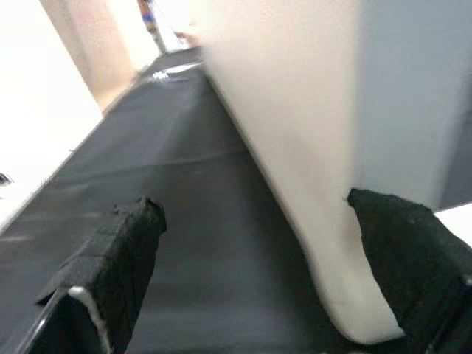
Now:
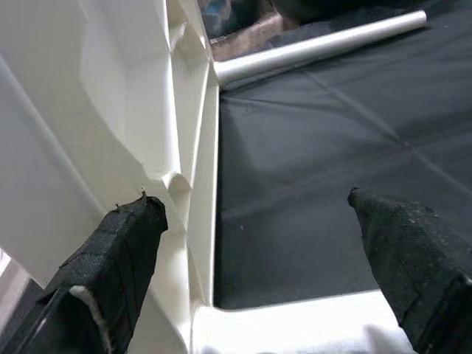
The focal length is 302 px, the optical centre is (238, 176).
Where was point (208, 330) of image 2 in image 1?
hidden
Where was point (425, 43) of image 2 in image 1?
hidden
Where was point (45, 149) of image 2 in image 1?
out of view
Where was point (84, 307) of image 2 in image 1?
on the gripper
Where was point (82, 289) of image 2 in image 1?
on the gripper
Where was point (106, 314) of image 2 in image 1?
on the gripper
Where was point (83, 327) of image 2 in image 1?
on the gripper
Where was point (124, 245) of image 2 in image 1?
on the gripper
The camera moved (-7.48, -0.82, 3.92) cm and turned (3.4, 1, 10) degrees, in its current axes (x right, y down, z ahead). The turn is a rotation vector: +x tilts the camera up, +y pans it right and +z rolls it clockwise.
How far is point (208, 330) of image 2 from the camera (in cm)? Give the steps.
In image 1: hidden, so can't triangulate
Depth ≈ 17.3 cm
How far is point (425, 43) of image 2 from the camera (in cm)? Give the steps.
In image 1: hidden, so can't triangulate
Depth ≈ 59.2 cm
